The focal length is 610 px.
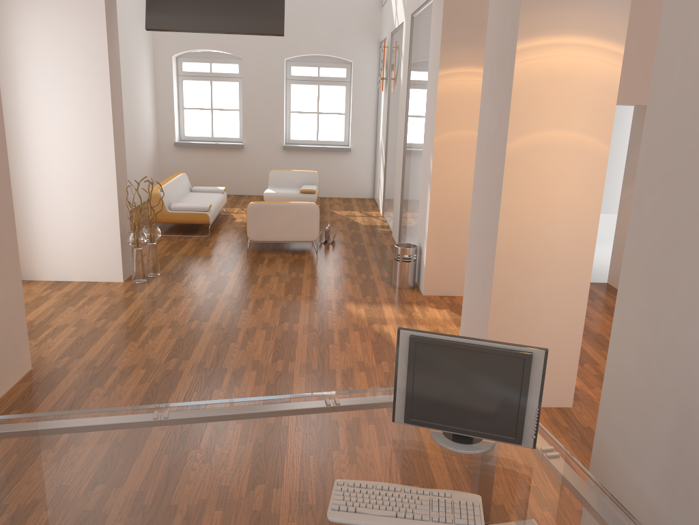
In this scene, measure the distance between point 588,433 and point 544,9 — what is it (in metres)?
2.54

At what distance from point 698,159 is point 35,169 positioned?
236 inches

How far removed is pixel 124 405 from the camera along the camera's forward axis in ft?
12.8

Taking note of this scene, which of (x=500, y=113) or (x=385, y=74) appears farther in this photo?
(x=385, y=74)

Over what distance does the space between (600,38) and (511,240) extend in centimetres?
125

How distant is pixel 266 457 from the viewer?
6.90ft

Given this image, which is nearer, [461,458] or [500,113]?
[461,458]

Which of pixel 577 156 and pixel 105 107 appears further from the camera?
pixel 105 107

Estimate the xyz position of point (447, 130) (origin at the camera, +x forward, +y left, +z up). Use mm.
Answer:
(5882, -952, 1277)

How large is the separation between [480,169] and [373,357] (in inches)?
65.4

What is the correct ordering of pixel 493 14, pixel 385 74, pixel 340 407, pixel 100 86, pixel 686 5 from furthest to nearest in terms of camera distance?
pixel 385 74 > pixel 100 86 > pixel 493 14 > pixel 340 407 > pixel 686 5

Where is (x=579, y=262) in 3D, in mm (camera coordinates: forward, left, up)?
(3816, -1448, 2)

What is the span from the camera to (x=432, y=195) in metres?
6.04

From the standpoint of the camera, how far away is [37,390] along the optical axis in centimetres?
405

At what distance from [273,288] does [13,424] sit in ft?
13.6

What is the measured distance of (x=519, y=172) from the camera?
12.0 feet

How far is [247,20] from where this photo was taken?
6.13 meters

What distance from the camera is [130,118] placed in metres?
10.1

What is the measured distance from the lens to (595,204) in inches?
147

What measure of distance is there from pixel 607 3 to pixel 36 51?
5042 mm

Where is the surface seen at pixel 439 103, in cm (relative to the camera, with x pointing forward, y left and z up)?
(581, -87, 152)

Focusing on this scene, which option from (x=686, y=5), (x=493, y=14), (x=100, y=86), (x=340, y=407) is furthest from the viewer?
(x=100, y=86)

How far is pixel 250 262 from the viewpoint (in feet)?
24.0
